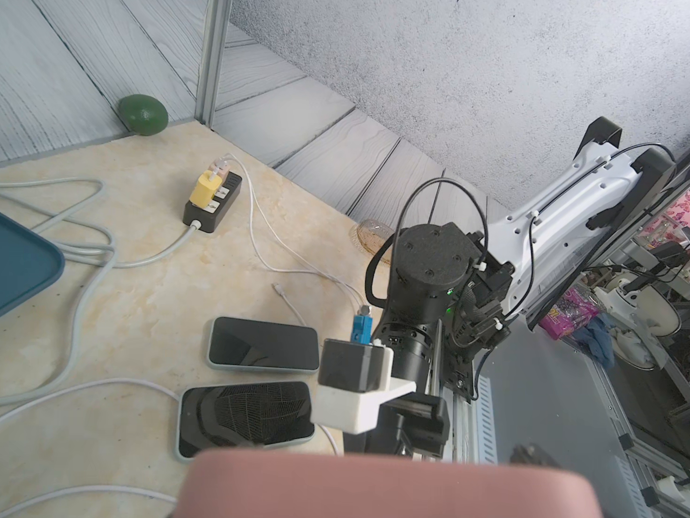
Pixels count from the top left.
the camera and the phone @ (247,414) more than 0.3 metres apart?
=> Yep
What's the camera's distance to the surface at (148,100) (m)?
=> 0.619 metres
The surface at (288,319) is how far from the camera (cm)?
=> 49.0 centimetres
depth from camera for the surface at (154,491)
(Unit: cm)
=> 29.8 centimetres
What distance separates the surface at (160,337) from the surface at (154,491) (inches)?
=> 6.1 inches
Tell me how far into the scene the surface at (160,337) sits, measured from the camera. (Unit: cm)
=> 39.7 centimetres
